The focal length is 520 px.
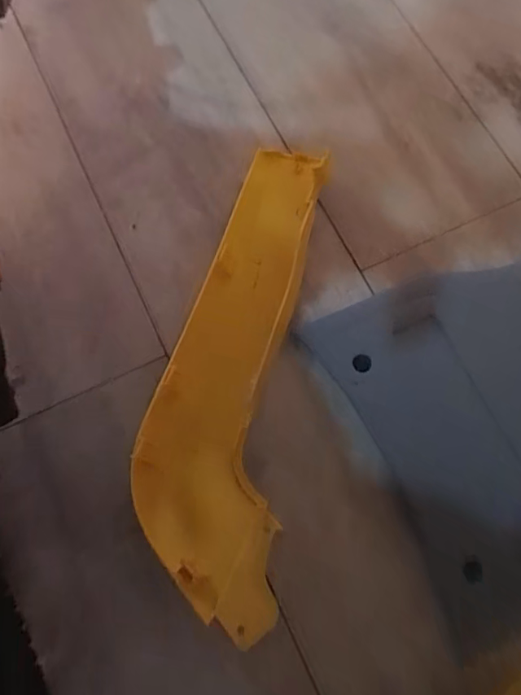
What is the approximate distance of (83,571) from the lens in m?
0.413

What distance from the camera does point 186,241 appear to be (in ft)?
1.677

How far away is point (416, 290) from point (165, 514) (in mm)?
295

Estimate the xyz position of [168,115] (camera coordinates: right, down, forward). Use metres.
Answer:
(-0.098, -0.248, 0.554)

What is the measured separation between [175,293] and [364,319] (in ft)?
0.586

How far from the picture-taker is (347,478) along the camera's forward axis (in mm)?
444

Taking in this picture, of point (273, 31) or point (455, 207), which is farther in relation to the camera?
point (273, 31)

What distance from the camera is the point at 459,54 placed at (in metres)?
0.577

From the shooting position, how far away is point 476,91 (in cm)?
56.2

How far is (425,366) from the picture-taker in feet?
1.468

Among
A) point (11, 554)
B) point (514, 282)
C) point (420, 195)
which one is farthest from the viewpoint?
point (420, 195)

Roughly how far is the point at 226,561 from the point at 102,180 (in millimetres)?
383

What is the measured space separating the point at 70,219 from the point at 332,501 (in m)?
0.366

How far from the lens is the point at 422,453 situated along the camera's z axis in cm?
41.6

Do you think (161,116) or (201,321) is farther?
(161,116)

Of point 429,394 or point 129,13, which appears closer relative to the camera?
point 429,394

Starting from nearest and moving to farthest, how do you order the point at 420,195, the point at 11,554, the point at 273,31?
the point at 11,554
the point at 420,195
the point at 273,31

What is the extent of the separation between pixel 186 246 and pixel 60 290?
12.5cm

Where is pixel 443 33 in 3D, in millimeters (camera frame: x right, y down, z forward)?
(206, -353, 586)

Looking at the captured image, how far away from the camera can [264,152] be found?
0.525m

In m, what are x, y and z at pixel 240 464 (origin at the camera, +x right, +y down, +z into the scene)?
(-0.017, 0.099, 0.443)

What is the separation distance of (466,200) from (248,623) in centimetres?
43.1

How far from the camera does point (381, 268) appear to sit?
0.495m
